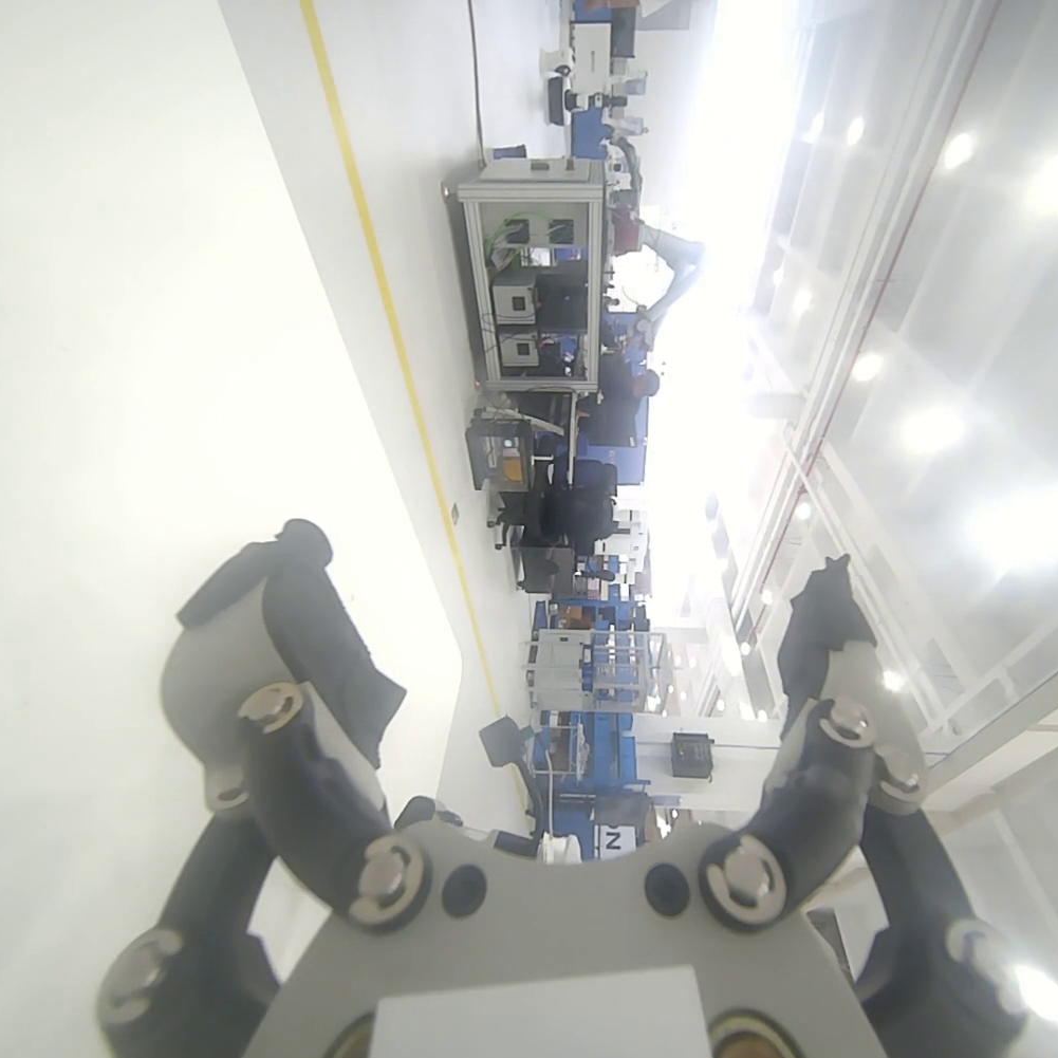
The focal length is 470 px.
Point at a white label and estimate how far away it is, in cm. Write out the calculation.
Position in the image: (534, 1040)
Endpoints: (369, 1041), (708, 1041)
Span in pixels = 708 - 369 = 339 px
Real span: about 4.0 cm
Depth = focal length * real span / span in pixels = 470 * 4.0 / 339 = 5.5 cm
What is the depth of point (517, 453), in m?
3.397
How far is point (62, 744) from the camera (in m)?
0.230
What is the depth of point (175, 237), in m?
0.291
